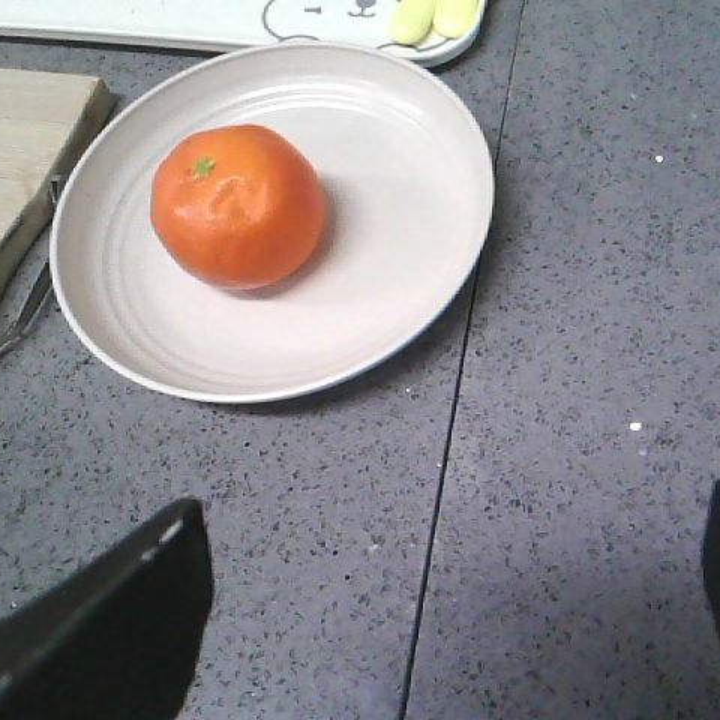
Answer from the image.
Query: Is the wooden cutting board near 38,119 positioned less than 22 cm from the arm's fingertips? Yes or no?
Result: No
